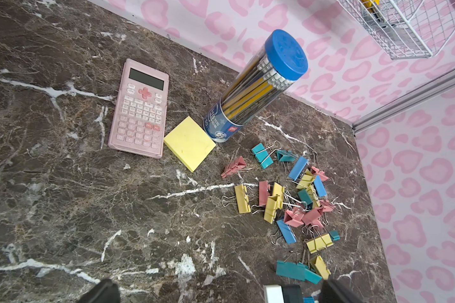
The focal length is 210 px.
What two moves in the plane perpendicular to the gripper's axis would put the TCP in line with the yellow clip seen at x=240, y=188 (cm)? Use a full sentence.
The gripper should go 4.1 centimetres to the right and 13.3 centimetres down.
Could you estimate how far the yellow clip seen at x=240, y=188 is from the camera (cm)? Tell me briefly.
It's about 41.7 centimetres away.
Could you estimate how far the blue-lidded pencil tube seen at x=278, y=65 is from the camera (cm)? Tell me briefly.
It's about 27.7 centimetres away.
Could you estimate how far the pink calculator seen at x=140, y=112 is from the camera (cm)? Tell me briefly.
It's about 35.5 centimetres away.
